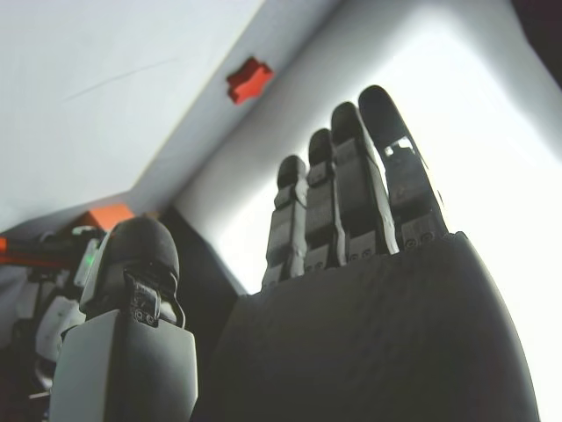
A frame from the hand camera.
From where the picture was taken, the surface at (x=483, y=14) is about 24cm away.
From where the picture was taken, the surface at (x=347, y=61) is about 27cm away.
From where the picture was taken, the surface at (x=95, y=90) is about 14cm away.
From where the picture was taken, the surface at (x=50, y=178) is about 17cm away.
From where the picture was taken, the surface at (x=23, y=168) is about 15cm away.
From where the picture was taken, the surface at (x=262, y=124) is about 30cm away.
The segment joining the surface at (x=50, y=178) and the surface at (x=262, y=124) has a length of 19cm.
